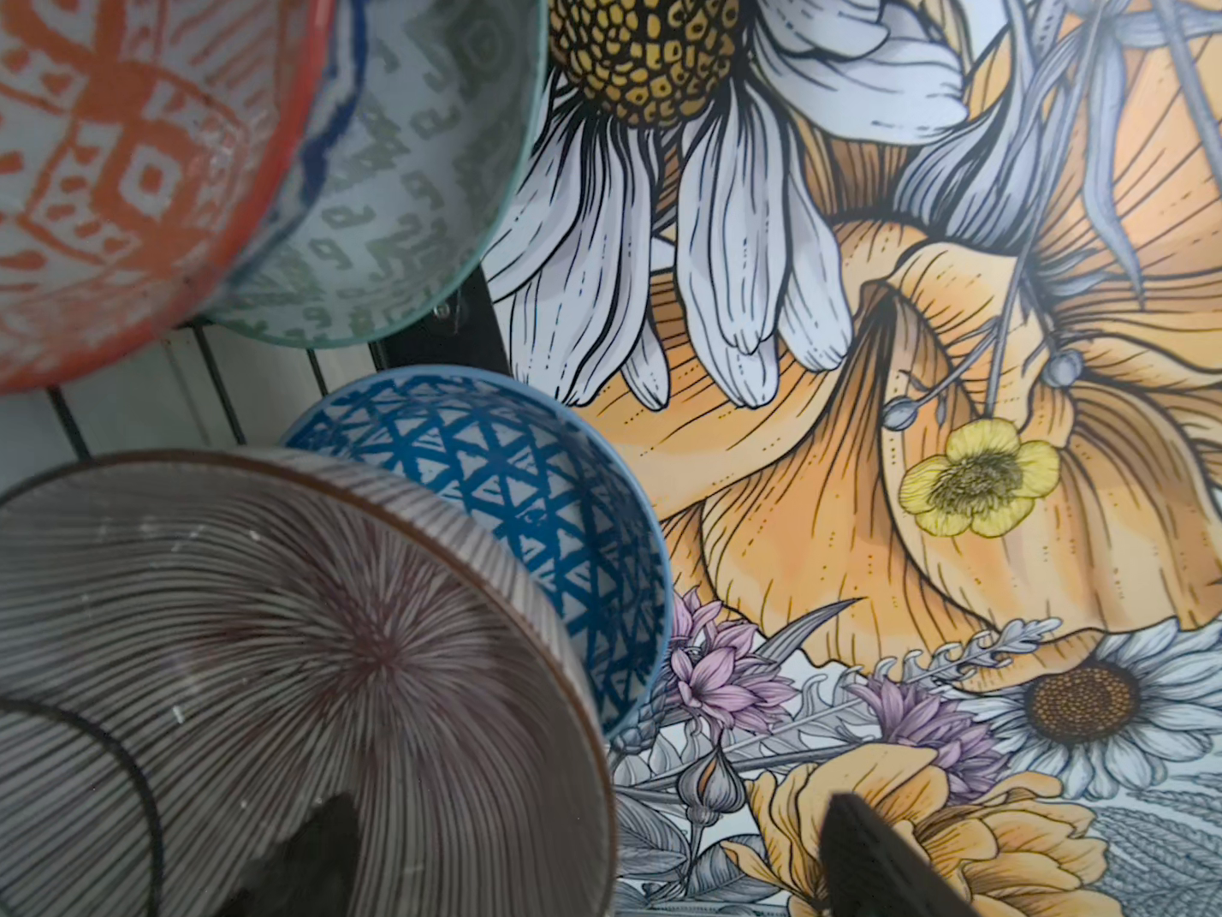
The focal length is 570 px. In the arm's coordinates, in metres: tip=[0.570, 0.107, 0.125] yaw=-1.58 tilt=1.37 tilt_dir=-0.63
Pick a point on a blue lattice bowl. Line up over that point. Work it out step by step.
Blue lattice bowl: at (458, 428)
Spot straight below the gripper: (586, 830)
Error right in the image: about 0.031 m (measured parallel to the ground, though from here the point appears left of the landing spot)
Error up in the image: about 0.102 m
Image right, in the arm's axes = (cos(yaw), sin(yaw)) = (cos(-1.58), sin(-1.58)) = (-0.009, -1.000)
Image up, in the arm's axes = (-sin(yaw), cos(yaw)) = (1.000, -0.009)
Move = error right * image right + error up * image up = 0.031 * (-0.009, -1.000) + 0.102 * (1.000, -0.009) = (0.102, -0.032) m
Target = tip + move = (0.570, 0.107) + (0.102, -0.032) = (0.672, 0.075) m
Distance to move = sqrt(0.102^2 + (-0.032)^2) = 0.107 m
Already lined up (within 0.02 m)? 0.107 >= 0.02, so no
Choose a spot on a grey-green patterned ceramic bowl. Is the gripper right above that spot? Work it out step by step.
Grey-green patterned ceramic bowl: at (430, 153)
Spot straight below the gripper: (586, 830)
Error right in the image: about -0.016 m
Error up in the image: about 0.155 m
Image right, in the arm's axes = (cos(yaw), sin(yaw)) = (cos(-1.58), sin(-1.58)) = (-0.009, -1.000)
Image up, in the arm's axes = (-sin(yaw), cos(yaw)) = (1.000, -0.009)
Move = error right * image right + error up * image up = -0.016 * (-0.009, -1.000) + 0.155 * (1.000, -0.009) = (0.155, 0.015) m
Target = tip + move = (0.570, 0.107) + (0.155, 0.015) = (0.725, 0.122) m
Distance to move = sqrt(0.155^2 + 0.015^2) = 0.156 m
Lined up (within 0.02 m)? 0.156 >= 0.02, so no
